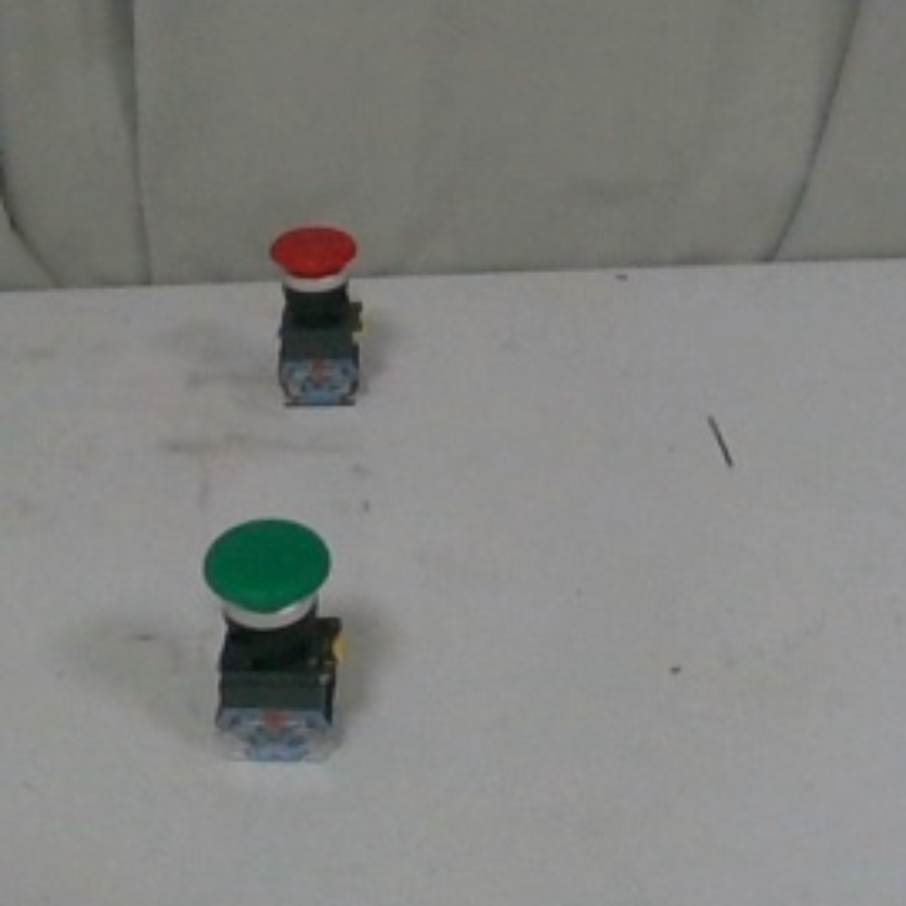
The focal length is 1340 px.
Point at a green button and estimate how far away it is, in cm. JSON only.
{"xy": [266, 565], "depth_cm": 40.1}
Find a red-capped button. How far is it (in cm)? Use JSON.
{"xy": [313, 253], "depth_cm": 58.0}
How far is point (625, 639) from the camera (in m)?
0.474
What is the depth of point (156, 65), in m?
0.625
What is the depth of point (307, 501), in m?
0.549
